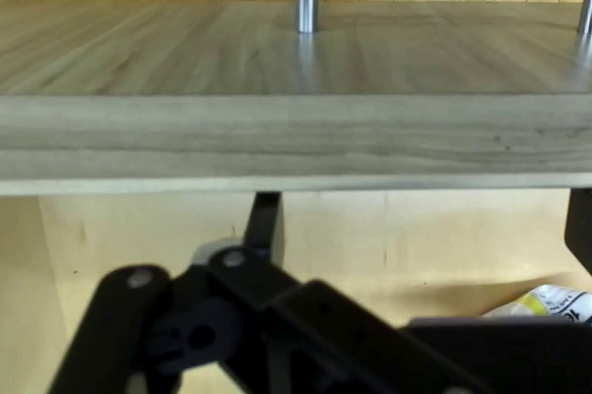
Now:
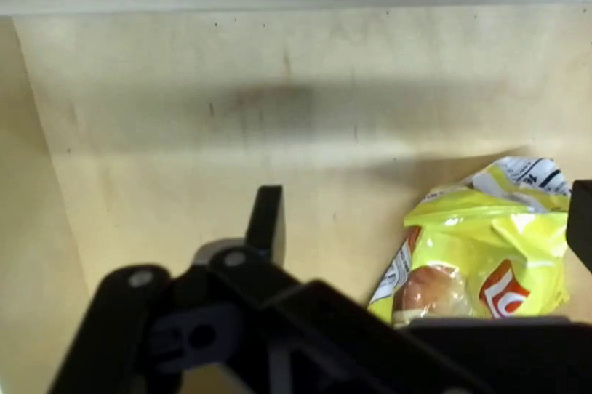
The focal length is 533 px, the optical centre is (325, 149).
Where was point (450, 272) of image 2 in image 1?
hidden
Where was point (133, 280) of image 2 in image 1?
on the gripper
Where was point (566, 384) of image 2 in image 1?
on the gripper
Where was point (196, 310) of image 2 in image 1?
on the gripper
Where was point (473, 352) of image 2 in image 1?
on the gripper
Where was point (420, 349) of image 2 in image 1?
on the gripper
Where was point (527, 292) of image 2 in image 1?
out of view
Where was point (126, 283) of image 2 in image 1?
on the gripper
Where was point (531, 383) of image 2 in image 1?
on the gripper
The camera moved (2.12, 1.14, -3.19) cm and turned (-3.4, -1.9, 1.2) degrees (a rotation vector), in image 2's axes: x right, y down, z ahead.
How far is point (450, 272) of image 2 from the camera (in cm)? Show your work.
Match in image 1: hidden, so can't triangulate
Estimated depth ~ 25.1 cm
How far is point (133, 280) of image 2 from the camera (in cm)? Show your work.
Match in image 1: it moves with the camera, so can't triangulate
Estimated depth ~ 10.5 cm
